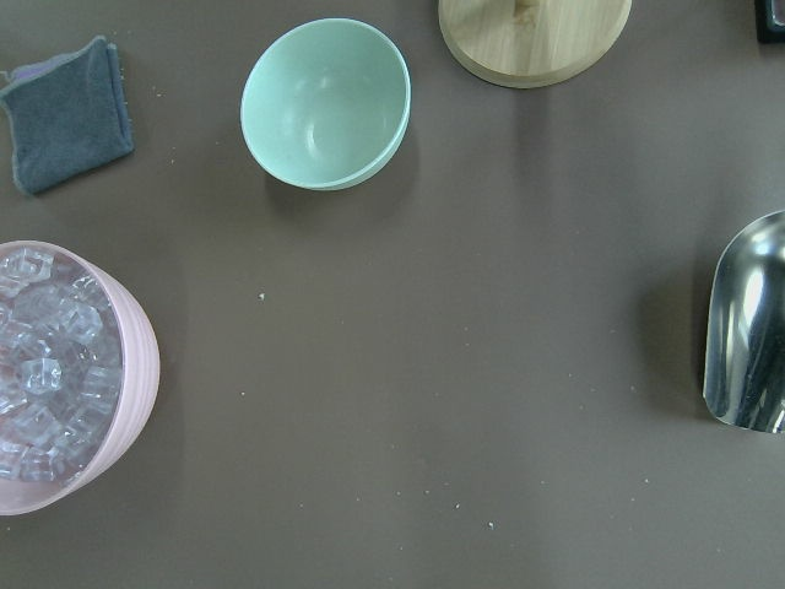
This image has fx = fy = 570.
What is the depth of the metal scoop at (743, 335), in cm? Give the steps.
Real size ≈ 13.1 cm
Edge pixels: (743, 230), (743, 427)
Size in the image = 427 − 230 = 197 px
Depth = focal length × real size ÷ size in the image = 570 × 13.1 ÷ 197 = 37.9 cm
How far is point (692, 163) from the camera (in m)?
0.415
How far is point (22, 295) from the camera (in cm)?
45.3
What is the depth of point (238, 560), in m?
0.453
